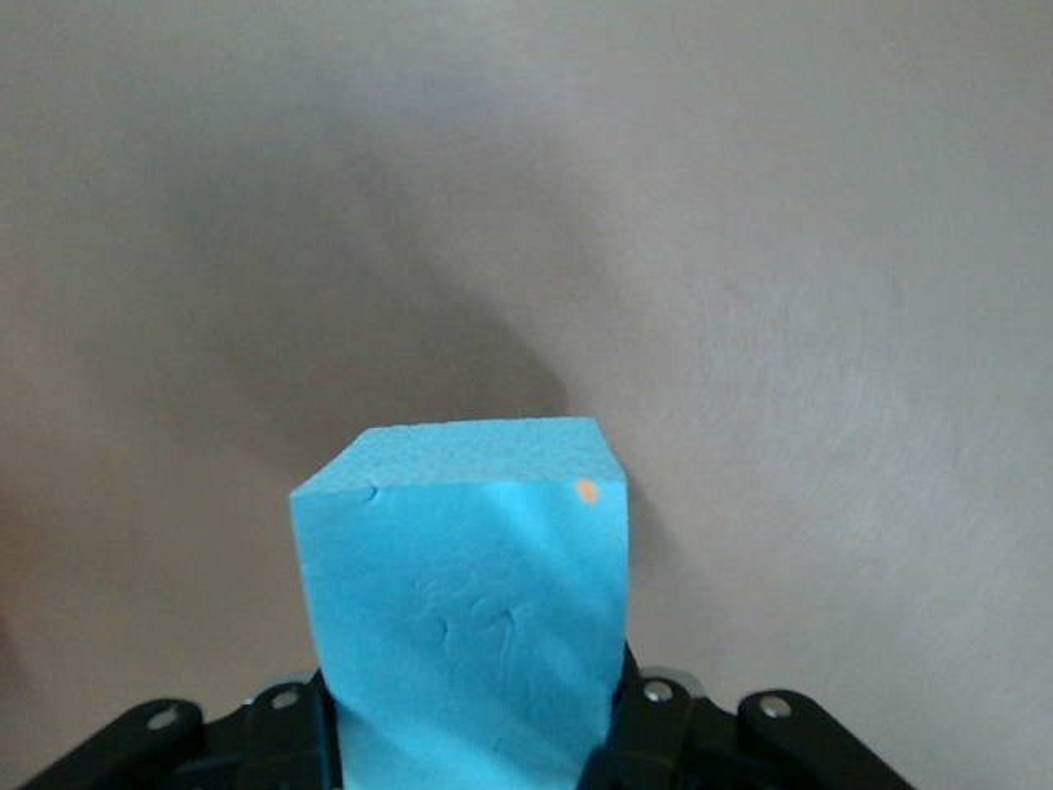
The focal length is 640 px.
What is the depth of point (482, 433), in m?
0.15
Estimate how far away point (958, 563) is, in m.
0.19
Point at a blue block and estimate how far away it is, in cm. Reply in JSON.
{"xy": [463, 547], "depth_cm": 10.5}
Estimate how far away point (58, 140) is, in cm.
19.6
